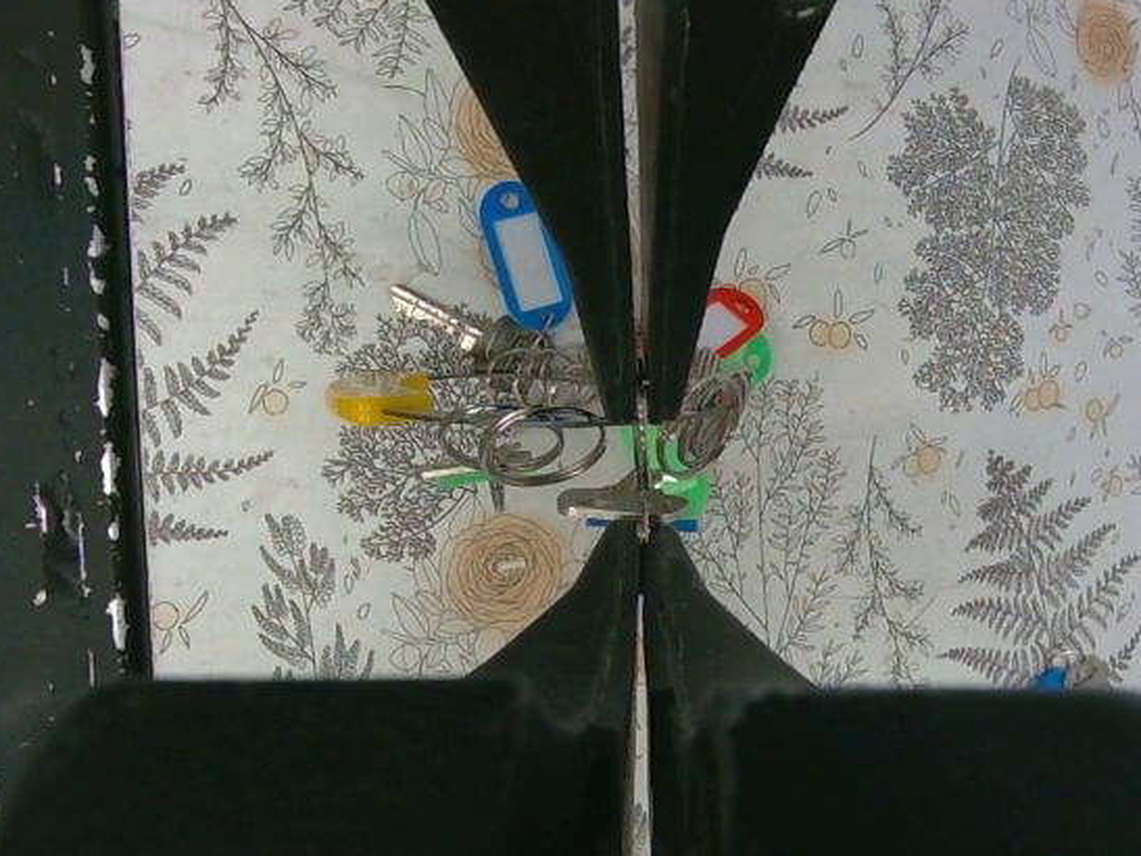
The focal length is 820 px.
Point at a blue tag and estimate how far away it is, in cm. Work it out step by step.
Pixel: (530, 272)
Edge pixels: (504, 182), (548, 328)
Size in pixels = √((548 − 504)² + (328 − 182)²) = 152 px
True size ≈ 4.9 cm
Depth = focal length × true size / size in pixels = 820 × 4.9 / 152 = 26.4 cm
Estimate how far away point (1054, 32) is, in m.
0.314
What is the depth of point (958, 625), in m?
0.321
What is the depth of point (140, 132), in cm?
23.6
